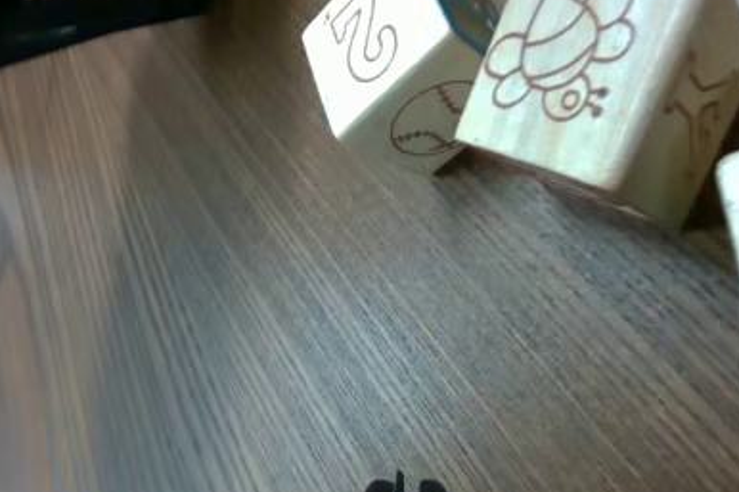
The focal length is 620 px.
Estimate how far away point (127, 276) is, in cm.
23.3
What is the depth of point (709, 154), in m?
0.10
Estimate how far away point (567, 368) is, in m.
0.11
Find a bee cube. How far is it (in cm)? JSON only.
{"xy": [619, 66], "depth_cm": 8.0}
